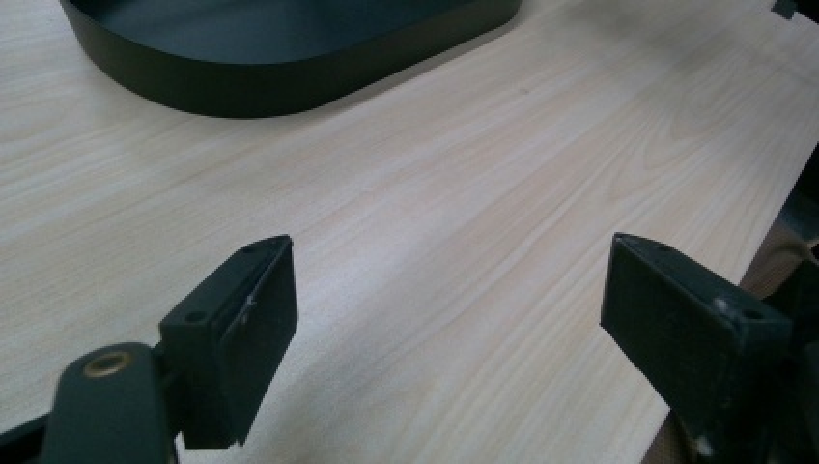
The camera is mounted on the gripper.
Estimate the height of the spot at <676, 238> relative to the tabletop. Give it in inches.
0.0
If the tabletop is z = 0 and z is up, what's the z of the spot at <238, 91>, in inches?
0.6
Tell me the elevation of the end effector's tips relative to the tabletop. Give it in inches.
2.0
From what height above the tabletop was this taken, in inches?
5.6
